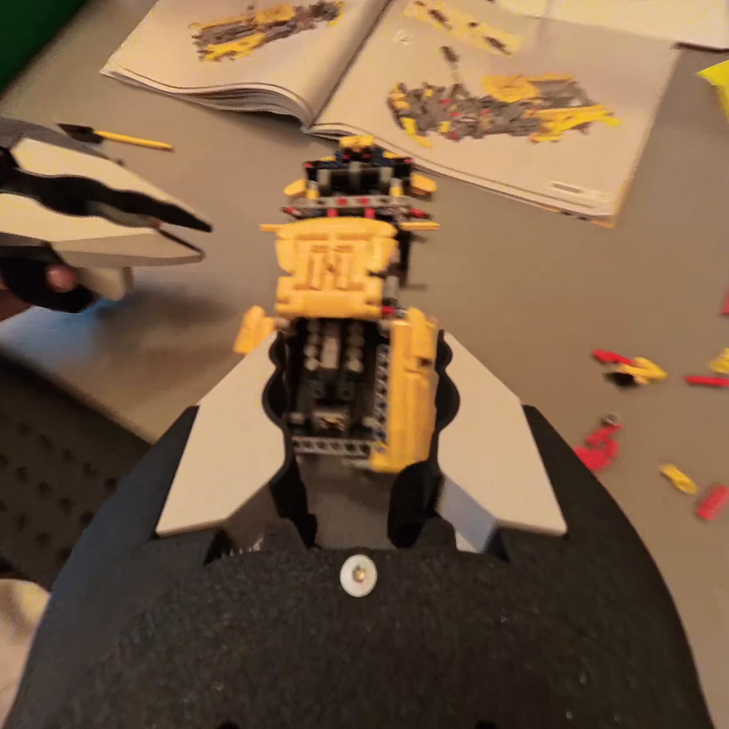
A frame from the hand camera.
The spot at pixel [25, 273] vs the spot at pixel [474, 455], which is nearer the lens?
Of the spot at pixel [474, 455] and the spot at pixel [25, 273], the one nearer the lens is the spot at pixel [474, 455].
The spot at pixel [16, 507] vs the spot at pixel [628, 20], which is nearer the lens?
Of the spot at pixel [628, 20] and the spot at pixel [16, 507], the one nearer the lens is the spot at pixel [16, 507].
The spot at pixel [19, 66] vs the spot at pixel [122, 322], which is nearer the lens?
Of the spot at pixel [122, 322] and the spot at pixel [19, 66], the one nearer the lens is the spot at pixel [122, 322].
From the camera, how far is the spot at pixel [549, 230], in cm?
From where the picture was taken, the spot at pixel [549, 230] is about 23.4 cm away.
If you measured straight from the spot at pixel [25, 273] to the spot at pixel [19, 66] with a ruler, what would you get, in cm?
A straight line from the spot at pixel [25, 273] to the spot at pixel [19, 66] would be 39.4 cm long.
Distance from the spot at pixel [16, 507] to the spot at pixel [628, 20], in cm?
The segment joining the spot at pixel [628, 20] and the spot at pixel [16, 507] has a length of 61.4 cm.
